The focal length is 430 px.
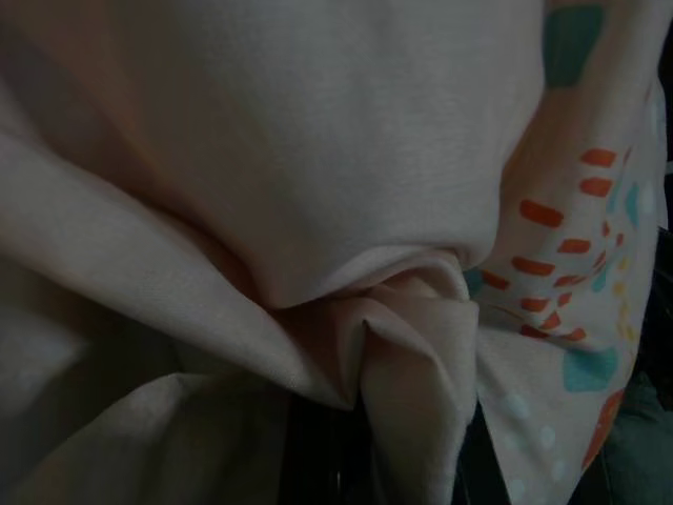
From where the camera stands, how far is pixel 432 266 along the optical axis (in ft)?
0.224

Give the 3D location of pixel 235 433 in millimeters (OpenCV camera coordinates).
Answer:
(-19, 32, 75)

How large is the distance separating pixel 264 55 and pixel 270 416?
0.202 feet

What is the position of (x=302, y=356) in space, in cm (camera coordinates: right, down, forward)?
(-0.6, 1.6, 6.4)

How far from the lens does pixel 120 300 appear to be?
5.8 cm

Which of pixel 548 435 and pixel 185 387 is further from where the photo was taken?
pixel 548 435

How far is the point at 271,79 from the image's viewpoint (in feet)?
0.228

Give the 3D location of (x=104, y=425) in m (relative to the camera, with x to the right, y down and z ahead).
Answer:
(-0.038, 0.028, 0.068)

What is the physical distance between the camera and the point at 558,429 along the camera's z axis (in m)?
0.109

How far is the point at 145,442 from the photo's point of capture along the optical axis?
0.070 meters

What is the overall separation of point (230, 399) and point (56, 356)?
0.032m

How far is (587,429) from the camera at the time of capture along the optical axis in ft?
0.377

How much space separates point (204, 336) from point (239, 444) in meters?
0.026

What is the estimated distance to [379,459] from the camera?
0.064 metres

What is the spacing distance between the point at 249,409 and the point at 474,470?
38 millimetres

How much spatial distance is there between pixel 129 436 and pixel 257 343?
0.093ft

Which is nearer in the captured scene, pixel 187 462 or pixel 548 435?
pixel 187 462

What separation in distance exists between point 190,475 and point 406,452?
0.037 m

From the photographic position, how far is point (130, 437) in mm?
69

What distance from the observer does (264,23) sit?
0.070 meters

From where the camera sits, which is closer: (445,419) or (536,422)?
(445,419)
